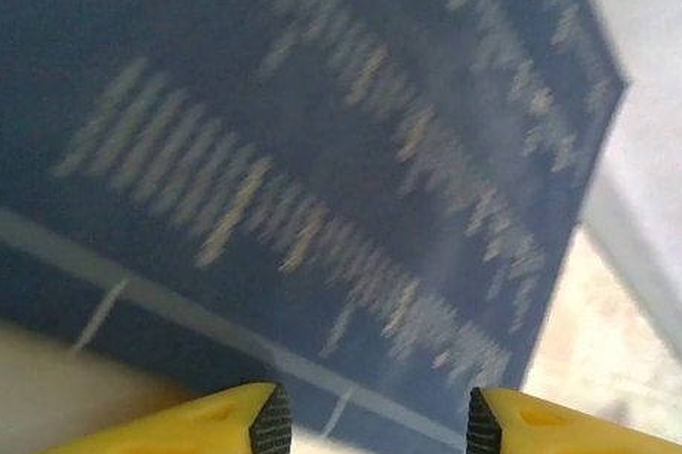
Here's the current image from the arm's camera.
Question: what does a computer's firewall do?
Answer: filters network traffic to block unwanted connections

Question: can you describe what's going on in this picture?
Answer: a large, dark blue flat object fills most of the view, tilted and blurry, with rows of pale and yellowish marks that look like lines of text. the tips of a gripper poke in along the bottom edge, and there's a pale, bright area off to the right.

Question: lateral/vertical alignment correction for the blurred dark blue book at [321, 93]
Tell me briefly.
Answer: You'd go 0.3 in to the left and 1.9 in up.

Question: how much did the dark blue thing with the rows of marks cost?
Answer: i can't tell its price from a photo.

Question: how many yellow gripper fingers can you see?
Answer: there are two of them.

